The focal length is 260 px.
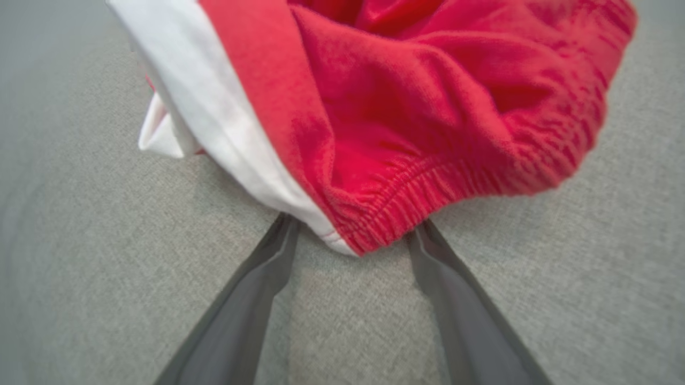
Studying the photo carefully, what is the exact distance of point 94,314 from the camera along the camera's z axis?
0.11 meters

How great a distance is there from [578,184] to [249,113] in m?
0.12

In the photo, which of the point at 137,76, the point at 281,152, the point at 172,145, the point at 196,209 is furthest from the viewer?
the point at 137,76

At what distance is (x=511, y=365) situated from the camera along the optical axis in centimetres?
5.2

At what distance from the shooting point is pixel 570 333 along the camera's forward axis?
7.0 cm

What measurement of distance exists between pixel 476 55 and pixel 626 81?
13.2 cm

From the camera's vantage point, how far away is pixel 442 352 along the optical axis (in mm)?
74

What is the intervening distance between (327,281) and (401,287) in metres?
0.03

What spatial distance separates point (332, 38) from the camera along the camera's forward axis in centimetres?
6.6

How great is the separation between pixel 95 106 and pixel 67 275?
0.13m

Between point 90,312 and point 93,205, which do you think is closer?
point 90,312

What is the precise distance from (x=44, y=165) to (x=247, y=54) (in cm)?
21.3

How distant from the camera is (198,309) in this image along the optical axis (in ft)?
0.31

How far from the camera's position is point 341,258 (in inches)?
3.64

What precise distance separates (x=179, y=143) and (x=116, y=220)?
73mm

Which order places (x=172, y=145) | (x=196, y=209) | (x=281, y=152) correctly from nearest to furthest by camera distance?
(x=281, y=152)
(x=172, y=145)
(x=196, y=209)

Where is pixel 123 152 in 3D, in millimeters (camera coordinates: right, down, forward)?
(-127, -23, 151)

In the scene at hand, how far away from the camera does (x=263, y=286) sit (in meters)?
0.07

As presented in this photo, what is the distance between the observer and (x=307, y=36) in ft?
0.22

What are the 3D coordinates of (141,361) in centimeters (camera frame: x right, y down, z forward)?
(-7.2, 6.1, 9.1)

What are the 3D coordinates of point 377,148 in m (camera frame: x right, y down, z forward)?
(0.010, -0.012, 0.077)

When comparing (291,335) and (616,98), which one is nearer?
(291,335)
